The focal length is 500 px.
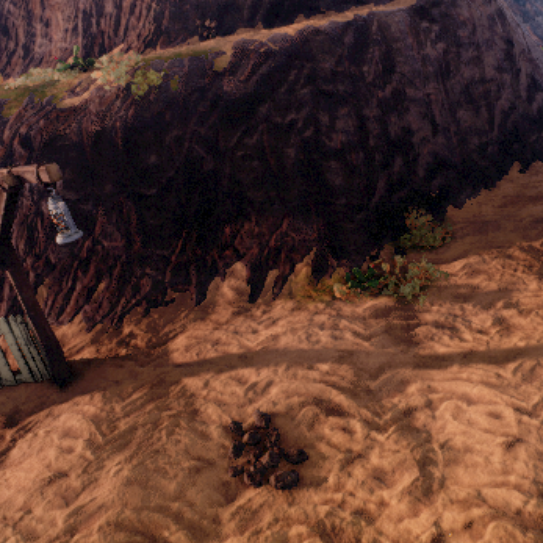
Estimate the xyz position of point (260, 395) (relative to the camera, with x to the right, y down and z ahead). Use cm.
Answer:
(-11, 132, 541)

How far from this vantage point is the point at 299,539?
3.97m

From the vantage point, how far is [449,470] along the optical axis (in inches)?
166

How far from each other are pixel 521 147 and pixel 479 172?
153cm

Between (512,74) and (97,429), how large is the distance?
11336mm

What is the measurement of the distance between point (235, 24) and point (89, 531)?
10270 millimetres

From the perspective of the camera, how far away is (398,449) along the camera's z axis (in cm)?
454

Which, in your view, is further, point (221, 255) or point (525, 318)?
point (221, 255)

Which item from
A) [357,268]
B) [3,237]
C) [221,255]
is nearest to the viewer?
[3,237]

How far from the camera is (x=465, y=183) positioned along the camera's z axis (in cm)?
975

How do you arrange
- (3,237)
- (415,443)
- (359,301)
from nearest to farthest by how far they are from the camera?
(415,443) < (3,237) < (359,301)

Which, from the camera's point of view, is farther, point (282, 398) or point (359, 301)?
point (359, 301)

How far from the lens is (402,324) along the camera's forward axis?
20.6 ft

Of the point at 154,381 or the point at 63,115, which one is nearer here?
the point at 154,381

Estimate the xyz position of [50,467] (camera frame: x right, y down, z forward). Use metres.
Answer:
(-2.15, 1.91, 5.09)

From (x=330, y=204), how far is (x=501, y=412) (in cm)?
436

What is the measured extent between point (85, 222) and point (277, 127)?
11.7 feet

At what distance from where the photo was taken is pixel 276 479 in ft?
14.5

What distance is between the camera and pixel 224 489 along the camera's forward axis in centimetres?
455

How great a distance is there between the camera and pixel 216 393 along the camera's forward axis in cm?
555

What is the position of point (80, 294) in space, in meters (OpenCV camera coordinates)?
(-2.92, 0.35, 7.87)

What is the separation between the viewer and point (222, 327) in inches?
272

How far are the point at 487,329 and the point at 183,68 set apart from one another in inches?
271
